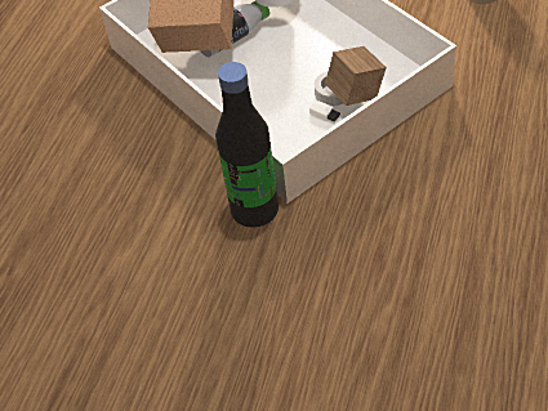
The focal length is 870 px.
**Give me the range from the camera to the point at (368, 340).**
955 millimetres

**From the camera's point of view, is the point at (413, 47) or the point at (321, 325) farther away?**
the point at (413, 47)

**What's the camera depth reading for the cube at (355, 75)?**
1098 millimetres

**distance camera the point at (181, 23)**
1154 millimetres

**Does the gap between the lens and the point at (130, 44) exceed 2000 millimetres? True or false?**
false

